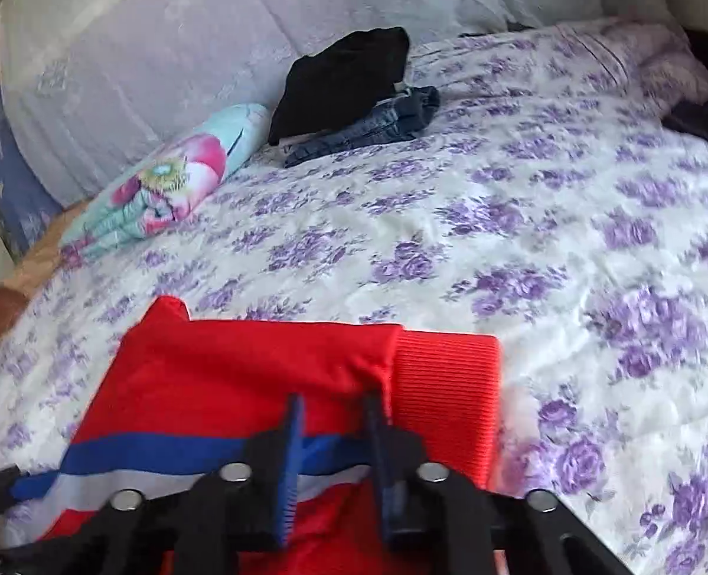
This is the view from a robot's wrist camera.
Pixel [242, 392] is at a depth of 0.141 meters.
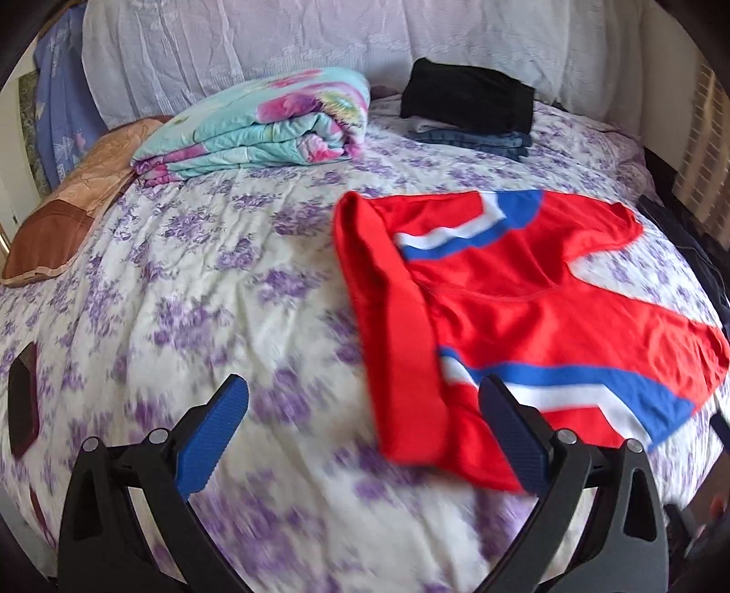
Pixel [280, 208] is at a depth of 0.346 meters.
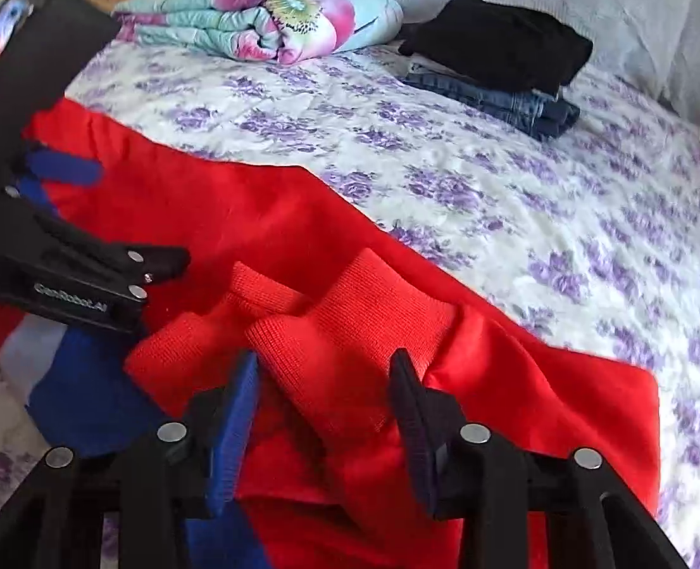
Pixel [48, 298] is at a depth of 0.106 meters.
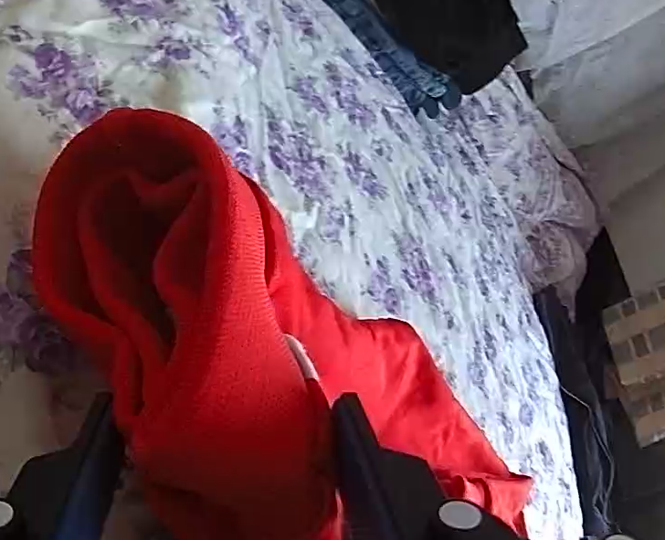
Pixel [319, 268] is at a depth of 0.333 meters.
